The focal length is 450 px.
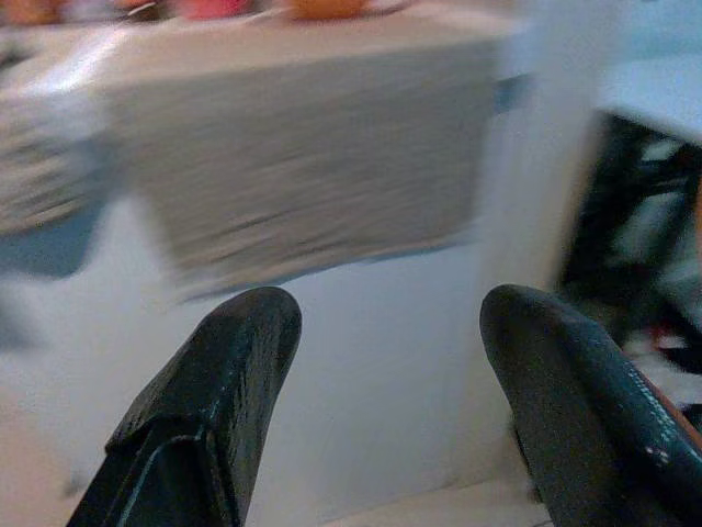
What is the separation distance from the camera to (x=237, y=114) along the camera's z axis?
357 millimetres

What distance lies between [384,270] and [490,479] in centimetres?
59.9

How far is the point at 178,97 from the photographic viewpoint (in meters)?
0.339

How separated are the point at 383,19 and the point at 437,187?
0.667ft

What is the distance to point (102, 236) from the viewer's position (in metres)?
0.404

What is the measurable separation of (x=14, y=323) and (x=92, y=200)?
0.168 meters

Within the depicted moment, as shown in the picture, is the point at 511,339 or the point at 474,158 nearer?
the point at 511,339

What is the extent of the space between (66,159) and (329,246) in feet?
0.795

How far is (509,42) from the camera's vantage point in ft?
1.268

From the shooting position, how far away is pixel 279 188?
1.342ft

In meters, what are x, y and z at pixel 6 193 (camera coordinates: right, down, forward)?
(-0.266, -0.050, 0.338)

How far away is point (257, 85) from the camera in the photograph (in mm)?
348

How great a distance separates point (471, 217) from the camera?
1.645ft

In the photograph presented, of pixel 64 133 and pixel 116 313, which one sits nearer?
pixel 64 133

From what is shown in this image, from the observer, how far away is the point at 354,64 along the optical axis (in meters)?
0.360

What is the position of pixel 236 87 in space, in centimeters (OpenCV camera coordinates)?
(-9.2, -13.4, 34.6)

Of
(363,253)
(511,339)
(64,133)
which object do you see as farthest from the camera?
(363,253)

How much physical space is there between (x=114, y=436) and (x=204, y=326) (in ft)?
0.073

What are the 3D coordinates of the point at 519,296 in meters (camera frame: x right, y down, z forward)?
(0.034, 0.008, 0.092)

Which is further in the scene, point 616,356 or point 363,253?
point 363,253

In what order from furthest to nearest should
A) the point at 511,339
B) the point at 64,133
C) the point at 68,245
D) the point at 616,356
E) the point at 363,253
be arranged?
the point at 363,253 > the point at 68,245 > the point at 64,133 > the point at 511,339 > the point at 616,356

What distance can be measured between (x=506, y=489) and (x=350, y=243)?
669 mm

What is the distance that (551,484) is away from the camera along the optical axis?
73mm
